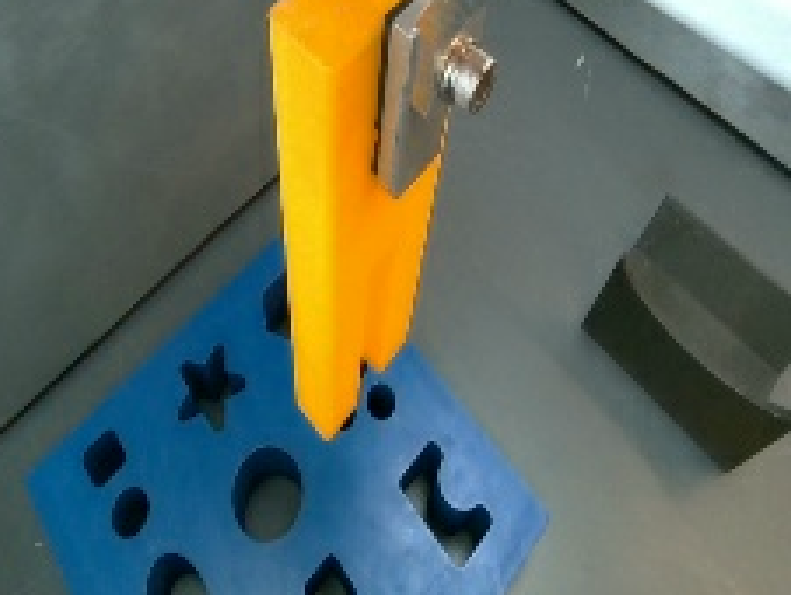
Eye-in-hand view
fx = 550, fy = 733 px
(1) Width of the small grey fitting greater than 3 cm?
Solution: No
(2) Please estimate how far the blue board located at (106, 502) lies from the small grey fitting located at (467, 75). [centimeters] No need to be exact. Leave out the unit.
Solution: 31
